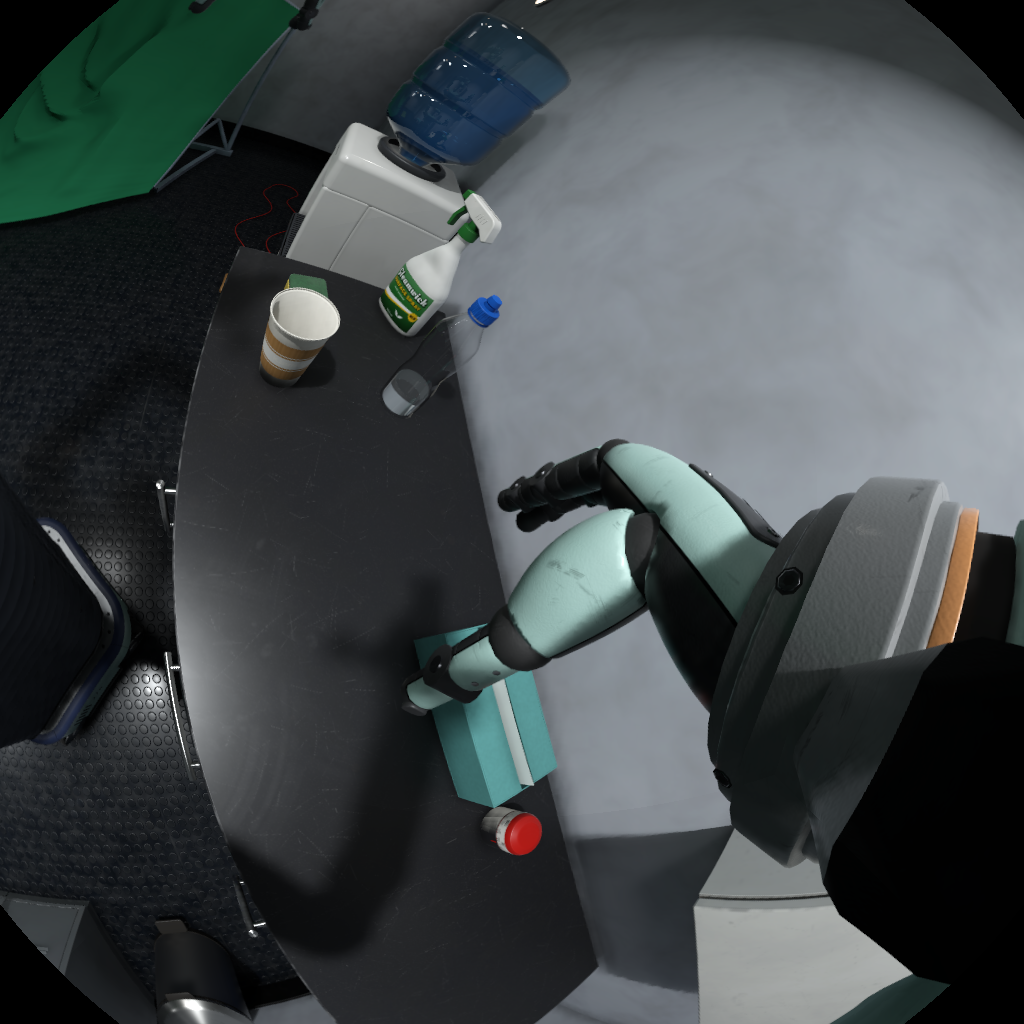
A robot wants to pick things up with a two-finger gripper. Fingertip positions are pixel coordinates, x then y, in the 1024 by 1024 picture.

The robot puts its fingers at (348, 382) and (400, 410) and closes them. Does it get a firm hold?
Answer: No

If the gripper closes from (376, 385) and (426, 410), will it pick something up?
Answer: Yes

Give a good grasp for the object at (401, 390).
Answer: [[384, 379], [421, 411]]

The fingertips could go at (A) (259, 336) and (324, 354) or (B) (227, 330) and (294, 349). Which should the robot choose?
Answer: A

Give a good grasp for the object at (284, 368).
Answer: [[258, 336], [324, 358]]

